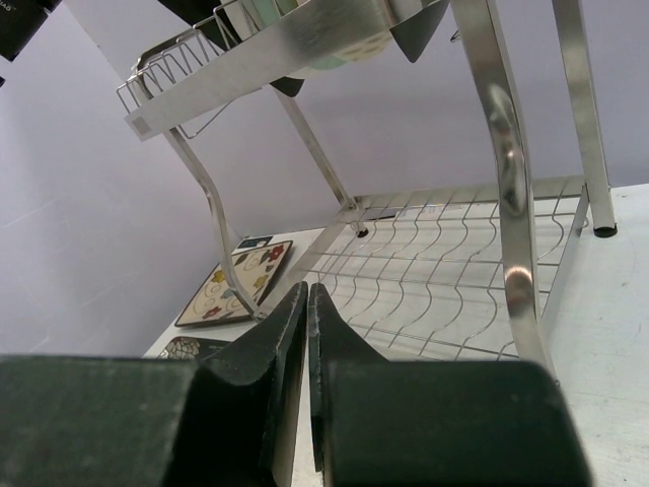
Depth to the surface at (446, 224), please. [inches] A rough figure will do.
25 inches, roughly.
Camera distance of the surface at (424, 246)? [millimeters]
620 millimeters.
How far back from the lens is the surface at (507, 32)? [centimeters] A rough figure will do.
I'd say 48 centimeters.
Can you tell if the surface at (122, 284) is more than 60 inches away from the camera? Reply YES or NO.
NO
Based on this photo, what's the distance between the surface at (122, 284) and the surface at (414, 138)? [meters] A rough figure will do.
Roughly 0.64 meters in a straight line.
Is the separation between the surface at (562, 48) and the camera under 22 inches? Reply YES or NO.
YES
